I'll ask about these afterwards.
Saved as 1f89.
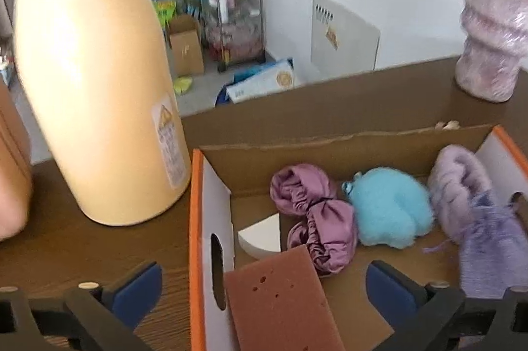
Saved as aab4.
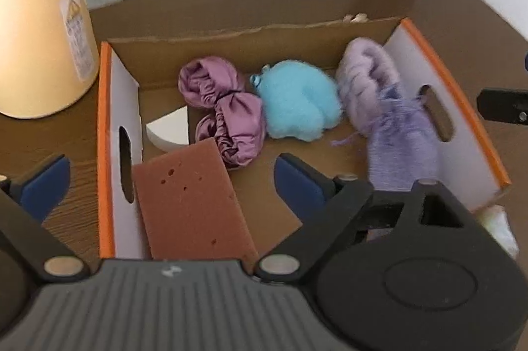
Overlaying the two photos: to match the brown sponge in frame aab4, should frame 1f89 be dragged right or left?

Left

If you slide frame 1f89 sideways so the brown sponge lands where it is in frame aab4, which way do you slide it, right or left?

Left

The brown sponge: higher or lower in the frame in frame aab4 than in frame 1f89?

Higher

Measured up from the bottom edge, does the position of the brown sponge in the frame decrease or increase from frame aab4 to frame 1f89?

Decrease

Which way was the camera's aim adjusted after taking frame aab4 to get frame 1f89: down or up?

Up

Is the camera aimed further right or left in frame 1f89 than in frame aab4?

Left

